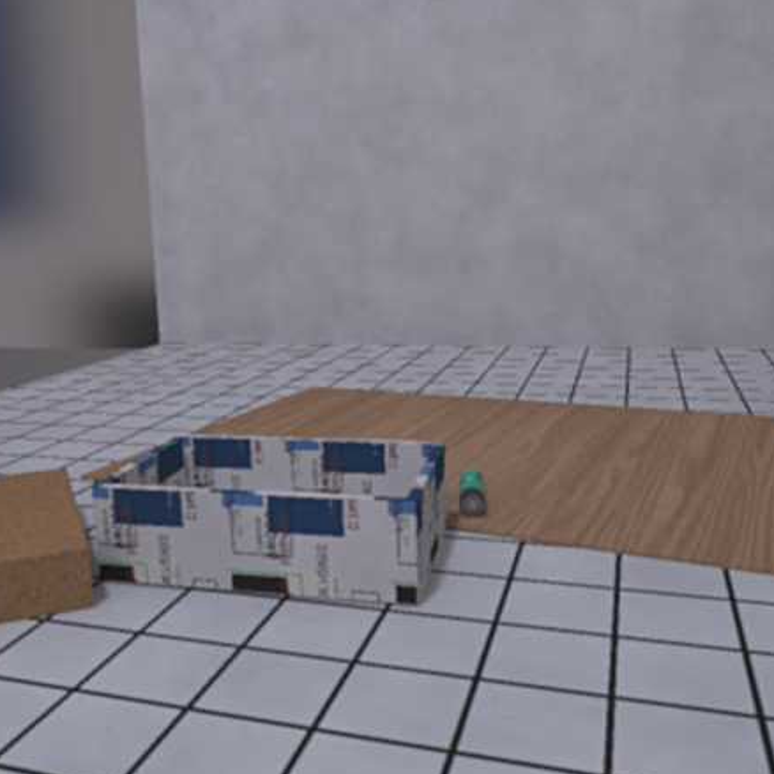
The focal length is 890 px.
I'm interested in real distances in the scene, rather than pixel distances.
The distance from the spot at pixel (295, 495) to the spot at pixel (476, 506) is 0.139 m.
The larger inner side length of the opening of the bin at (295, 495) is 0.146 m.
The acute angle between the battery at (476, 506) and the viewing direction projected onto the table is 5°.
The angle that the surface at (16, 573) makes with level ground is 90°.
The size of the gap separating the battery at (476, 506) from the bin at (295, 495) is 0.015 m.
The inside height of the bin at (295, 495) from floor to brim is 0.043 m.
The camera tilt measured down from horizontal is 11°.
